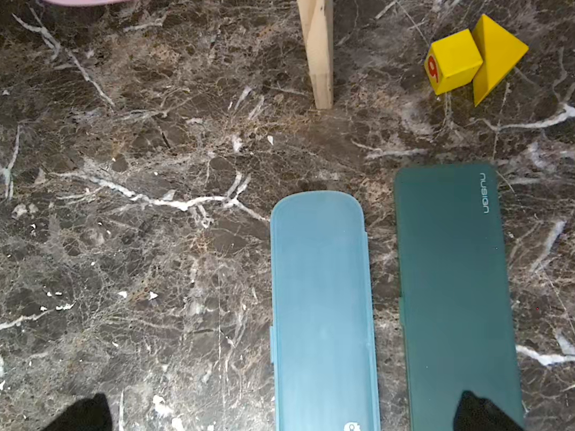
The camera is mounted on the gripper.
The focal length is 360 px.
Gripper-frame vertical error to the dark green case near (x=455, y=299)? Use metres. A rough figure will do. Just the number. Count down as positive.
0.08

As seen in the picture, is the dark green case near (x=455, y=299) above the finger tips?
Yes

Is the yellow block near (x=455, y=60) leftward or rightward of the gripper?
right

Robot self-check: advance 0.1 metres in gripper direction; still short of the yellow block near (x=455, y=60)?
Yes

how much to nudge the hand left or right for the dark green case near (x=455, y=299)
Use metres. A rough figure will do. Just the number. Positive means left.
-0.12

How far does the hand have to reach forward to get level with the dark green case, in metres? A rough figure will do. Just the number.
0.14

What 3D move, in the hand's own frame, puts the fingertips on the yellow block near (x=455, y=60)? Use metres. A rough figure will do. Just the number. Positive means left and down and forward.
-0.13, -0.06, 0.22

